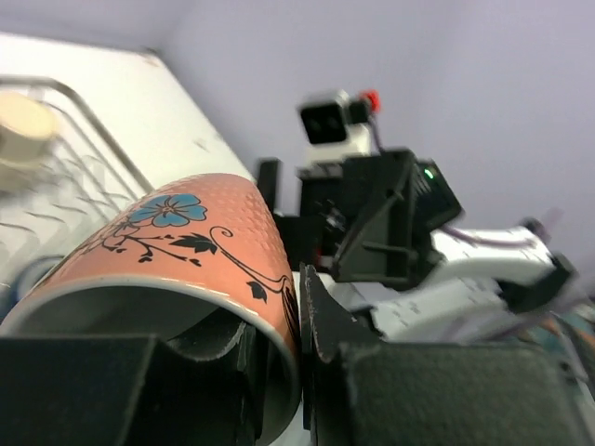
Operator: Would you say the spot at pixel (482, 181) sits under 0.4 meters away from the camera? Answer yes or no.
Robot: No.
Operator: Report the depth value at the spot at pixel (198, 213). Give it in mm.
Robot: Approximately 114 millimeters.
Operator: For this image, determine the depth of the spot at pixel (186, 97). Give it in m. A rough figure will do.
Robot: Approximately 0.87 meters.
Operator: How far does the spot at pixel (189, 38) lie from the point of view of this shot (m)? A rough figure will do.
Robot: Approximately 0.89 meters.
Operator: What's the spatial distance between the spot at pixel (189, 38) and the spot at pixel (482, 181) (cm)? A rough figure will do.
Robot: Approximately 77 centimeters.
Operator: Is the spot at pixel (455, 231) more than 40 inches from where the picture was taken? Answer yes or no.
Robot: No.
